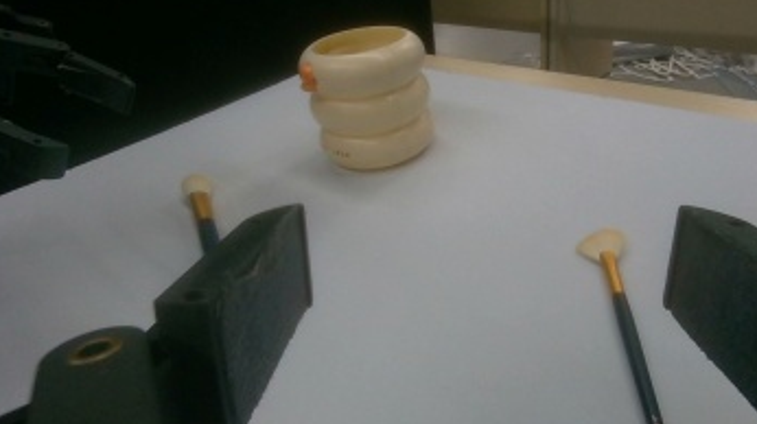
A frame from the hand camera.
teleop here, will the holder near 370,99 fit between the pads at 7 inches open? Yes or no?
yes
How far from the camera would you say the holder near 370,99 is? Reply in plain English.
14.6 inches, roughly.
